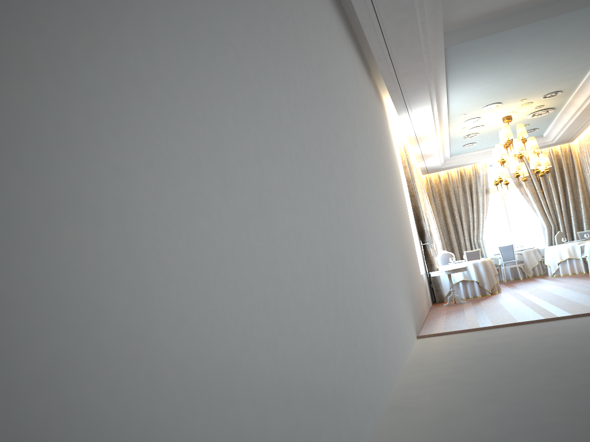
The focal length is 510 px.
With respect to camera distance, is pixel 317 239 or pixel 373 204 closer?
pixel 317 239

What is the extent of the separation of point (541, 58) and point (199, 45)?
364 inches

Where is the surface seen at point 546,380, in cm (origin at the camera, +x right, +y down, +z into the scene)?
(194, 123, 395)

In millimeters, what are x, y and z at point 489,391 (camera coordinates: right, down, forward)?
(1491, 1306, 3918)

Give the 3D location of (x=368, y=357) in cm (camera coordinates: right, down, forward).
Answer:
(54, 100, 374)

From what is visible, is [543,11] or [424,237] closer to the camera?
[543,11]

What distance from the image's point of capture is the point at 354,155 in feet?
16.8

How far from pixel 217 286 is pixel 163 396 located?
0.46m

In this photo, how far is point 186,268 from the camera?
150 cm

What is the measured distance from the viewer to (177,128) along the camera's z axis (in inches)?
63.6

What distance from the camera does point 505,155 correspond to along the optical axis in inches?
499

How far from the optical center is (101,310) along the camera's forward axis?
3.64 ft

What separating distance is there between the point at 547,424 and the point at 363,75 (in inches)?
223

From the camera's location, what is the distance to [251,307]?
1889 mm

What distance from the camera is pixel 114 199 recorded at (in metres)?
1.24

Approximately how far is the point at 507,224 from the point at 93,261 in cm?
1842

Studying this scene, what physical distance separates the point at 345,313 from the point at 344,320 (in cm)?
8

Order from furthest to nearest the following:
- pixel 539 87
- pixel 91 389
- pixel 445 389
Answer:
1. pixel 539 87
2. pixel 445 389
3. pixel 91 389

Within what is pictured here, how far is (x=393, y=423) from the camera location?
3533mm

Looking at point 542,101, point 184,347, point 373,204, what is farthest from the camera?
point 542,101

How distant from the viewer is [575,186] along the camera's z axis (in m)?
17.0

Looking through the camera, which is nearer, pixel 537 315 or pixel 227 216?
pixel 227 216

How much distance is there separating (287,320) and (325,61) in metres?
3.00
